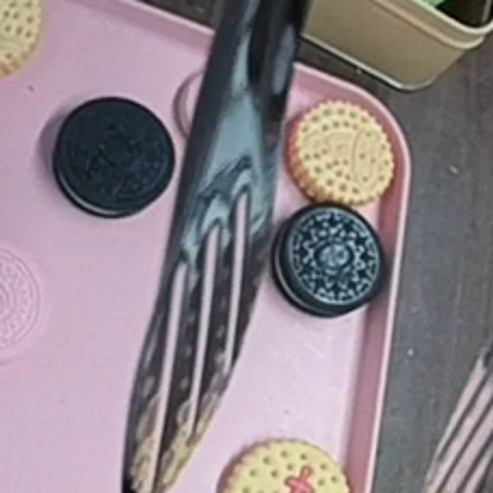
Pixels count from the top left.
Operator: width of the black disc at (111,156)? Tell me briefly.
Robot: Somewhere near 1.8 inches.
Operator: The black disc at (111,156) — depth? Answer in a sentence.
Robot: The depth is 10.3 inches.
